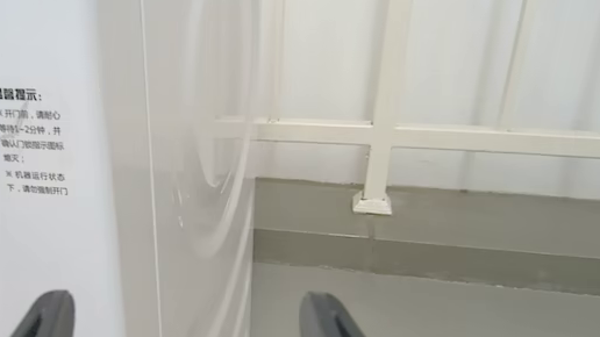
Input: which of the surface at 345,104 and the surface at 78,260 does the camera see from farther away
Output: the surface at 345,104
Input: How far is the surface at 462,172 from me, looking through this camera?
Output: 121.7 centimeters
Input: Guess how far the surface at 533,335 is from the lens.
Output: 92.6 centimeters
Input: Depth reading at the surface at 49,59?
Output: 20.5 centimeters
